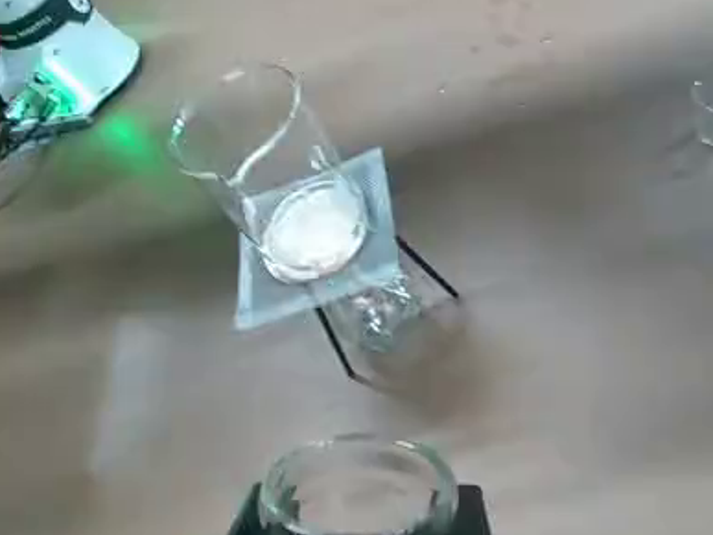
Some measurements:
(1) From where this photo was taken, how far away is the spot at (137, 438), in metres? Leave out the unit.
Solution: 0.672
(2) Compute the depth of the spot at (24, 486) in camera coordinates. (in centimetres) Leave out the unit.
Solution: 69.8
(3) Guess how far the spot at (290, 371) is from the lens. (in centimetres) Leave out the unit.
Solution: 63.9
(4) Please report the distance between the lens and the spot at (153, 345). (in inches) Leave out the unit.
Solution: 28.6
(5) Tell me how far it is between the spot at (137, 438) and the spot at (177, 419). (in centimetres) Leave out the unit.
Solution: 4.3
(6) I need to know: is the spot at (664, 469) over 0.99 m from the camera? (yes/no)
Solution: no
